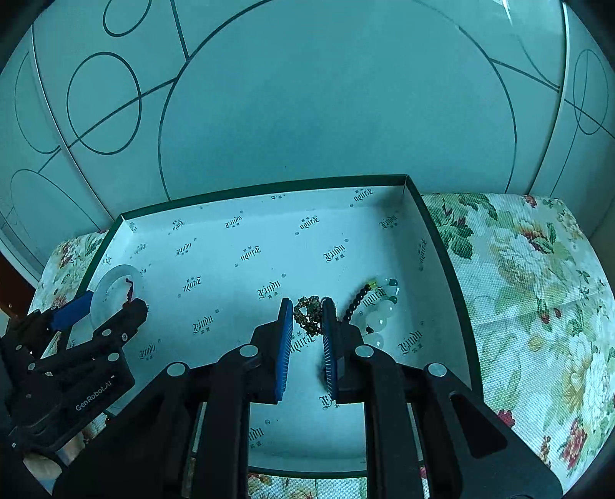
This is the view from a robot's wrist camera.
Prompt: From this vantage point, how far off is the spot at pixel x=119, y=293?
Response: I'd estimate 0.191 m.

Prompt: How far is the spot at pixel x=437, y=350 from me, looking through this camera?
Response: Close to 0.126 m.

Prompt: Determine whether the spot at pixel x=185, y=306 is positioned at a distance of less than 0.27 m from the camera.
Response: Yes

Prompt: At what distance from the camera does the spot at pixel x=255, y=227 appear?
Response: Around 0.222 m.

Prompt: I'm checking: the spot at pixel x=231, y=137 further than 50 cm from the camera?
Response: No

